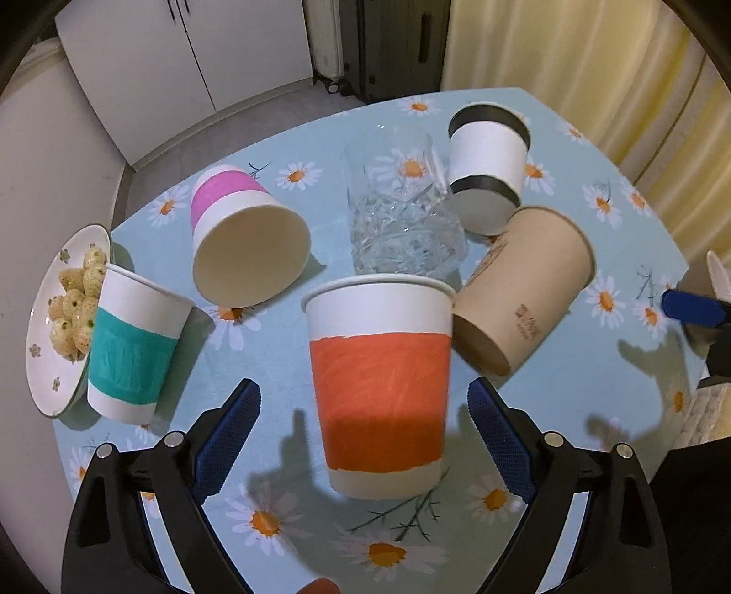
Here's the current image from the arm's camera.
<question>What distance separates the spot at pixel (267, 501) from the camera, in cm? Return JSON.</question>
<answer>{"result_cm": 13.5}</answer>
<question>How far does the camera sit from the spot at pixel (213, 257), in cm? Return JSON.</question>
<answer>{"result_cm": 13.2}</answer>
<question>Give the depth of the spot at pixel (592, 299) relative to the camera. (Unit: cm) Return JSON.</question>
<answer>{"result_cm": 17.9}</answer>
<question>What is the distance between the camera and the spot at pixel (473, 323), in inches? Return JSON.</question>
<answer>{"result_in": 4.9}</answer>
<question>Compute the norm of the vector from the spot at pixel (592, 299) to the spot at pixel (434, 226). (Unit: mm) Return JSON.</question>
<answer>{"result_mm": 161}</answer>
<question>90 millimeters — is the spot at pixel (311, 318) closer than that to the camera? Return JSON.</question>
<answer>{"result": false}</answer>
